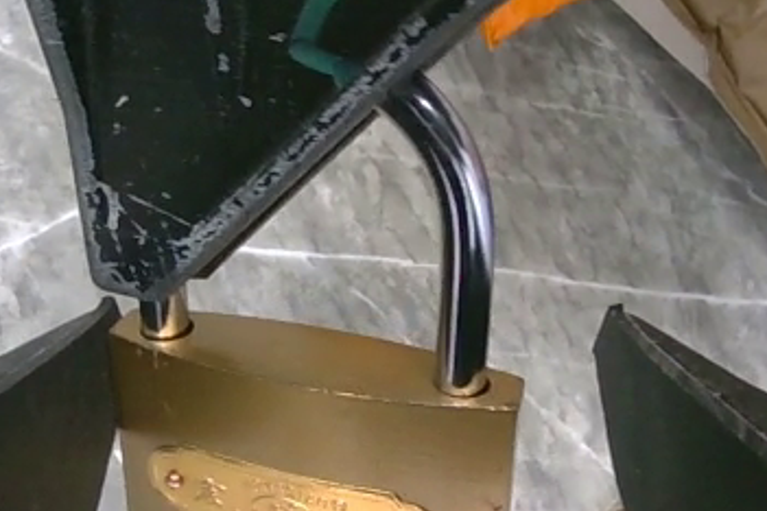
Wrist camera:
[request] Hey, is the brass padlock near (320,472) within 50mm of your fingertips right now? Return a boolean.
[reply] True
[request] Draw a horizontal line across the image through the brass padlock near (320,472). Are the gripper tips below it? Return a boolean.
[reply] False
